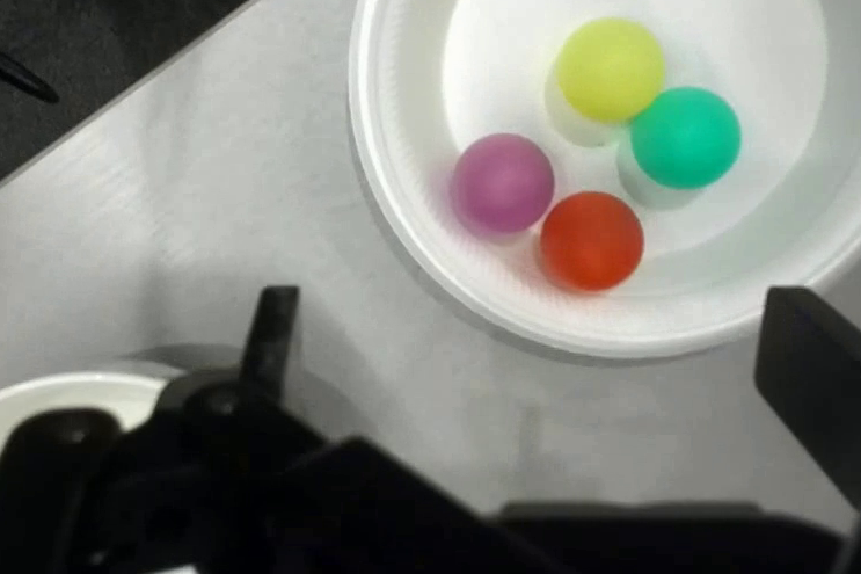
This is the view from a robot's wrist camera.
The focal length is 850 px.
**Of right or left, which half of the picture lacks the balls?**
left

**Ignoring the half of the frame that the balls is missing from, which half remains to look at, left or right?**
right

